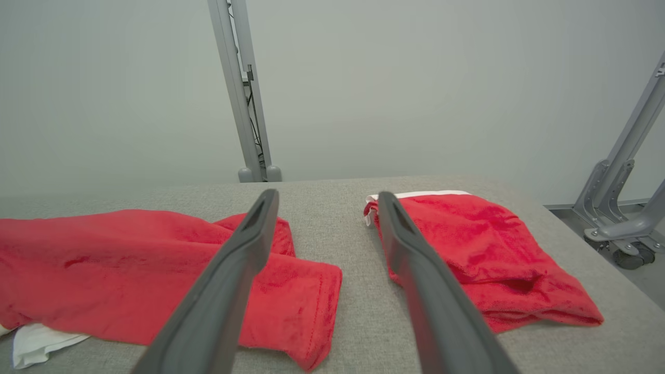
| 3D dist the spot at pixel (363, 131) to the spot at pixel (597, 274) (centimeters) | 51.3 |
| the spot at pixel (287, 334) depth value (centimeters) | 17.7 |
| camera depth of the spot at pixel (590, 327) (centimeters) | 19.6 |
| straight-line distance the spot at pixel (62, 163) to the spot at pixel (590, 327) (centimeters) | 107.4 |
